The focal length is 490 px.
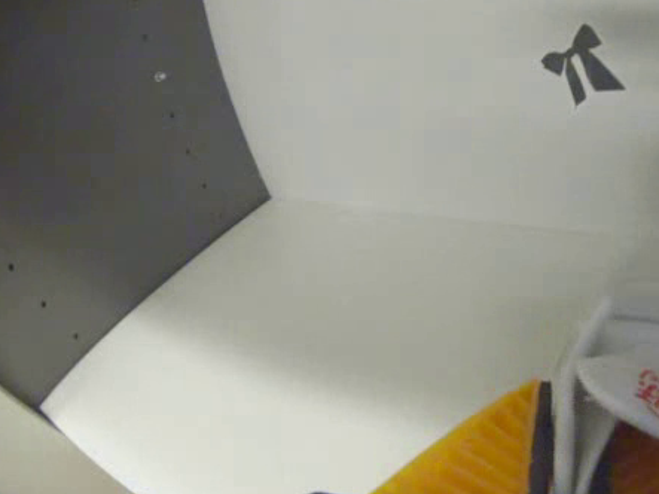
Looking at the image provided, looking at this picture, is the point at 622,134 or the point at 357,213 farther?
the point at 357,213

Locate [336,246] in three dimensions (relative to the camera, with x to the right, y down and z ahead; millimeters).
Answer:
(5, -1, 342)

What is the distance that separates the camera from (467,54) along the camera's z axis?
0.760 ft

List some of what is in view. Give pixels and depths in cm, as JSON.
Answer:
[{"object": "shelf floor", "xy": [329, 369], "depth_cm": 23.9}]

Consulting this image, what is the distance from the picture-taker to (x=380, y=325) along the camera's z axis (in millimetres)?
261

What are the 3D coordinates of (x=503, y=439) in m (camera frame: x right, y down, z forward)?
(0.038, 0.057, 0.107)

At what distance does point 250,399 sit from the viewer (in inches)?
9.14

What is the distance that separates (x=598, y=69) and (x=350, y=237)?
0.213 metres

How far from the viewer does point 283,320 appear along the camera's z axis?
11.20 inches

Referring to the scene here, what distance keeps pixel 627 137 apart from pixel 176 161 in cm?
29.5

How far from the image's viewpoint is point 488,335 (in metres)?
0.232

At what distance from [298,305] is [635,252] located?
0.215m

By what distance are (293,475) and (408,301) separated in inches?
5.29

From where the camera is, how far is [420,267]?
0.298m

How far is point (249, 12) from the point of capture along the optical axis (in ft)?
0.943

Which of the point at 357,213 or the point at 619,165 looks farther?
the point at 357,213

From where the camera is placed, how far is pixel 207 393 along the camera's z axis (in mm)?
242

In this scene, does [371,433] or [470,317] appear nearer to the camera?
[371,433]
